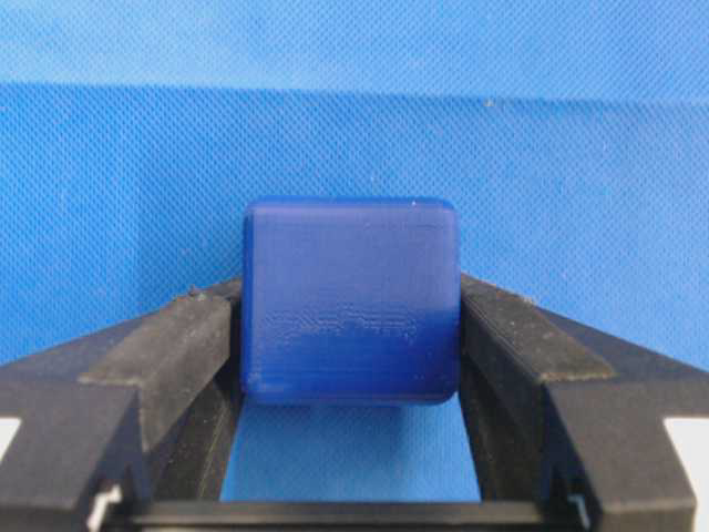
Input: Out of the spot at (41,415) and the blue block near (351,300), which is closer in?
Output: spot at (41,415)
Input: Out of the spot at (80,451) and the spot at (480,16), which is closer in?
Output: spot at (80,451)
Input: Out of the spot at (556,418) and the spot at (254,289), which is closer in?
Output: spot at (556,418)
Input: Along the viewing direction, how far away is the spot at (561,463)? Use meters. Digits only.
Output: 0.091
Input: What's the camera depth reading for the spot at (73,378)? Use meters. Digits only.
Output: 0.098
